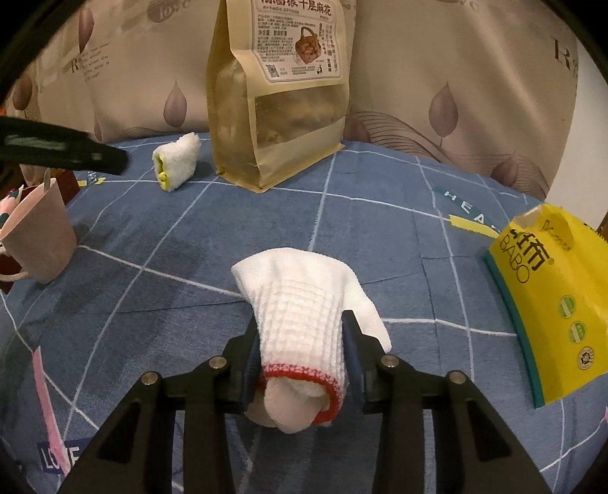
which one closer to camera, point [288, 398] or point [170, 299]? Use a full sentence. Of point [288, 398] and point [170, 299], the lower depth value goes to point [288, 398].
distance camera point [265, 321]
Round it. Use a full sentence. Along the camera's viewing axis, point [265, 321] is 10 centimetres out.
How far away from the viewer does point [201, 349] sit? Round it. Use a full sentence. Point [201, 349] appears at a camera distance of 12 centimetres.
What distance separates point [201, 266] from the camera? Round it. Use a full sentence. The z-distance from the camera to point [201, 266] is 16 centimetres.
Nearer to camera: point [133, 108], or point [115, 214]? Use a full sentence. The nearer to the camera, of point [133, 108] and point [115, 214], is point [115, 214].
